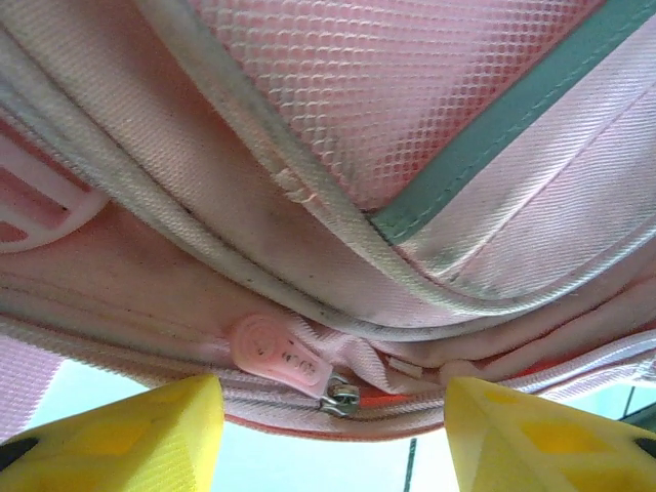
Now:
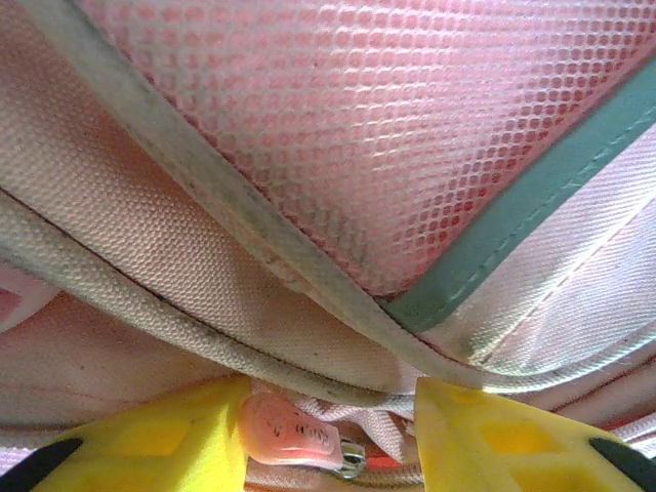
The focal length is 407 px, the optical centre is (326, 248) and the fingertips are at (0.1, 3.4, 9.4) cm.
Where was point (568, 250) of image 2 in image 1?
[517, 183]
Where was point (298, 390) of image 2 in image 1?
[293, 308]
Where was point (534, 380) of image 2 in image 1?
[497, 305]
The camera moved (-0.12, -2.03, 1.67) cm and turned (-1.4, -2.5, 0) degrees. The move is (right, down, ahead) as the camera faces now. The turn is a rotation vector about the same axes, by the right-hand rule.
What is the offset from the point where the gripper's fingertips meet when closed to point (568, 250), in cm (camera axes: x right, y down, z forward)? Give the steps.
Match in image 1: (517, 183)
Lens distortion: small
With the camera's turn undone = (517, 183) rotated by (1.4, 2.5, 0) degrees = (540, 171)
Shift in y = 171 - 250 = -79 px
Pixels from centre = 171 - 248 = -77 px
Depth = (focal length × move down - pixels from centre × move ahead) / shift = (407 × (-2.03) - (-77) × 1.67) / (-79) = (-826.21 - (-128.59)) / (-79) = -697.62 / (-79) = 8.8 cm
Right of the camera = (x - centre x) × depth / focal length = (568 - 326) × 8.8 / 407 = 5.2 cm
Down from the camera = (y - centre y) × depth / focal length = (250 - 248) × 8.8 / 407 = 0.0 cm
Offset = (right, down, depth) - fingertips = (5.2, 0.0, 8.8) - (0.1, 3.4, 9.4) = (5.1, -3.4, -0.6) cm
Would the fingertips close on that exact spot? no
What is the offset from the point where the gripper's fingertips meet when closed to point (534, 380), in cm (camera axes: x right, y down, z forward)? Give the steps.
Match in image 1: (497, 305)
Lens distortion: small
With the camera's turn undone = (497, 305) rotated by (1.4, 2.5, 0) degrees = (518, 296)
Shift in y = 296 - 380 = -84 px
Pixels from centre = 296 - 248 = 48 px
Depth = (focal length × move down - pixels from centre × move ahead) / shift = (407 × (-2.03) - 48 × 1.67) / (-84) = (-826.21 - 80.16) / (-84) = -906.37 / (-84) = 10.8 cm
Right of the camera = (x - centre x) × depth / focal length = (534 - 326) × 10.8 / 407 = 5.5 cm
Down from the camera = (y - centre y) × depth / focal length = (380 - 248) × 10.8 / 407 = 3.5 cm
Offset = (right, down, depth) - fingertips = (5.5, 3.5, 10.8) - (0.1, 3.4, 9.4) = (5.4, 0.1, 1.4) cm
Would the fingertips close on that exact spot? no
